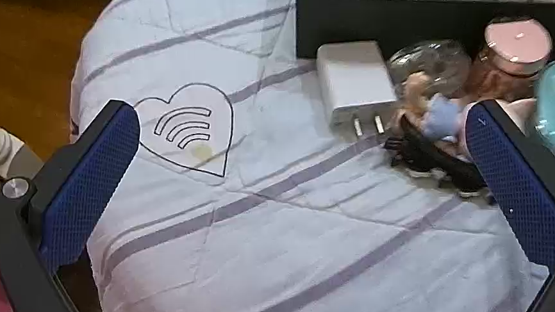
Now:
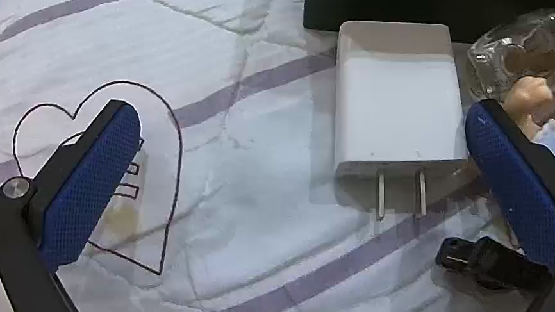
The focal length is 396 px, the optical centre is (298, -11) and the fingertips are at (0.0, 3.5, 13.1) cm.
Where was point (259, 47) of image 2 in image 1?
[271, 63]
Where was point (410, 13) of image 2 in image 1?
[361, 39]
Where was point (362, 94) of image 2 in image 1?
[336, 79]
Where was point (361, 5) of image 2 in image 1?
[331, 37]
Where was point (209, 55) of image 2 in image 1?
[243, 68]
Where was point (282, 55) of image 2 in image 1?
[284, 66]
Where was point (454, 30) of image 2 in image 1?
[386, 50]
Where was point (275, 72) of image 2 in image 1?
[281, 75]
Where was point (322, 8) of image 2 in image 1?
[305, 40]
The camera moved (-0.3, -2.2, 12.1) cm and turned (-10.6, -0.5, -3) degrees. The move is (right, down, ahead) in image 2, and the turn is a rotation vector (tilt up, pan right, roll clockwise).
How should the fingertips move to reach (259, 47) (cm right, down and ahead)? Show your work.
Same point in image 1: (271, 63)
Lens distortion: small
Corrected for the turn = (271, 63) rotated by (10.6, 0.5, 3) degrees = (273, -12)
Parallax in y = -12 - 47 = -59 px
Pixels from centre = -12 - (-11) = -1 px
Depth = (focal length * move down - pixels from centre * move ahead) / parallax = (396 * (-2.2) - (-1) * 12.1) / (-59) = (-871.2 - (-12.1)) / (-59) = -859.1 / (-59) = 14.6 cm
Right of the camera = (x - centre x) * depth / focal length = (259 - 298) * 14.6 / 396 = -1.4 cm
Down from the camera = (y - centre y) * depth / focal length = (47 - (-11)) * 14.6 / 396 = 2.1 cm
From the fingertips = (right, down, depth) - fingertips = (-1.4, 2.1, 14.6) - (0.0, 3.5, 13.1) = (-1.4, -1.4, 1.5) cm
Between the fingers? no
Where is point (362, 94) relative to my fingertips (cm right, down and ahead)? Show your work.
Same point in image 1: (336, 79)
Lens distortion: small
Corrected for the turn = (336, 79) rotated by (10.6, 0.5, 3) degrees = (336, 6)
Parallax in y = 6 - 94 = -88 px
Pixels from centre = 6 - (-11) = 17 px
Depth = (focal length * move down - pixels from centre * move ahead) / parallax = (396 * (-2.2) - 17 * 12.1) / (-88) = (-871.2 - 205.7) / (-88) = -1076.9 / (-88) = 12.2 cm
Right of the camera ≈ 2.1 cm
Down from the camera ≈ 3.4 cm
From the fingertips = (right, down, depth) - fingertips = (2.1, 3.4, 12.2) - (0.0, 3.5, 13.1) = (2.1, -0.1, -0.9) cm
Between the fingers? maybe
